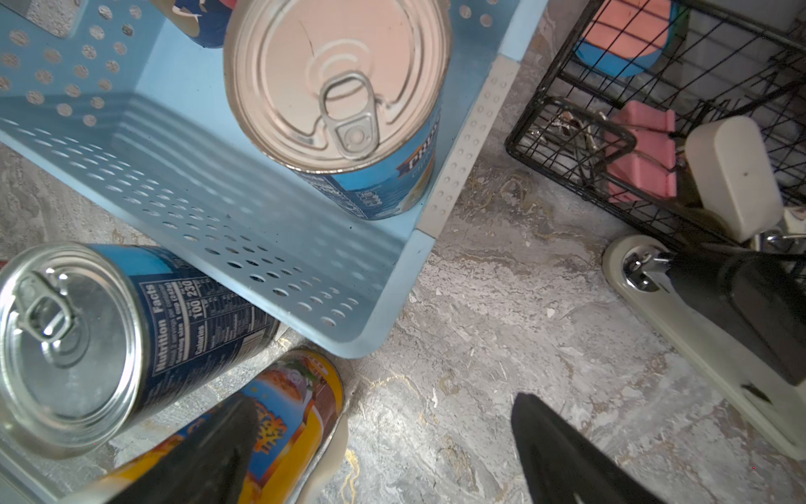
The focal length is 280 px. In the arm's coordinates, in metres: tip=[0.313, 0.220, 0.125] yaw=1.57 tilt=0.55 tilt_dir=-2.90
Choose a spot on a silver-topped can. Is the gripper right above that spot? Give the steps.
Silver-topped can: pixel (334, 70)
Where the gripper would land: (412, 333)
Gap right in the picture ≈ -0.023 m
Gap up in the picture ≈ 0.114 m
Picture right, in the arm's axes = (cos(yaw), sin(yaw)) = (cos(1.57), sin(1.57)) = (0.001, 1.000)
Picture up, in the arm's axes = (-sin(yaw), cos(yaw)) = (-1.000, 0.001)
Move = gap right × picture right + gap up × picture up = -0.023 × (0.001, 1.000) + 0.114 × (-1.000, 0.001) = (-0.114, -0.023) m
Target = tip + move = (0.313, 0.220) + (-0.114, -0.023) = (0.199, 0.197) m
Length of the move = √((-0.114)² + (-0.023)²) = 0.116 m
Lined up (within 0.02 m)? 0.116 ≥ 0.02, so no
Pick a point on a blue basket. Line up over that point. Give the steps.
Blue basket: pixel (144, 142)
Where the gripper would land: (412, 333)
Gap right in the picture ≈ -0.229 m
Gap up in the picture ≈ 0.144 m
Picture right, in the arm's axes = (cos(yaw), sin(yaw)) = (cos(1.57), sin(1.57)) = (0.001, 1.000)
Picture up, in the arm's axes = (-sin(yaw), cos(yaw)) = (-1.000, 0.001)
Move = gap right × picture right + gap up × picture up = -0.229 × (0.001, 1.000) + 0.144 × (-1.000, 0.001) = (-0.144, -0.229) m
Target = tip + move = (0.313, 0.220) + (-0.144, -0.229) = (0.169, -0.009) m
Length of the move = √((-0.144)² + (-0.229)²) = 0.271 m
Already lined up (within 0.02 m)? 0.271 ≥ 0.02, so no
